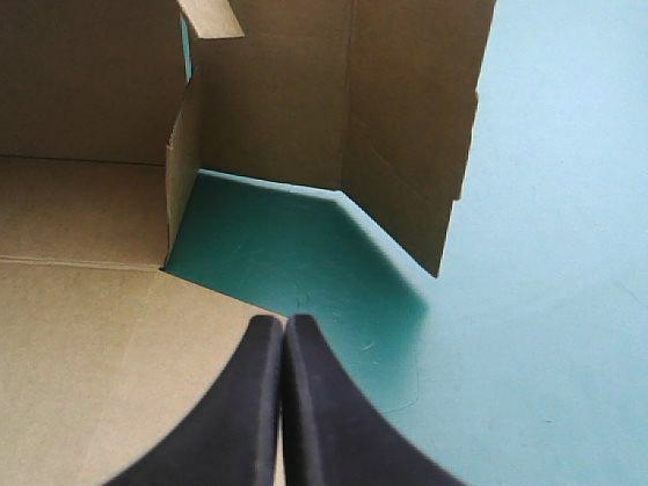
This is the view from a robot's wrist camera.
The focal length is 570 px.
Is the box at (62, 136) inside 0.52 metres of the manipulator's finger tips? Yep
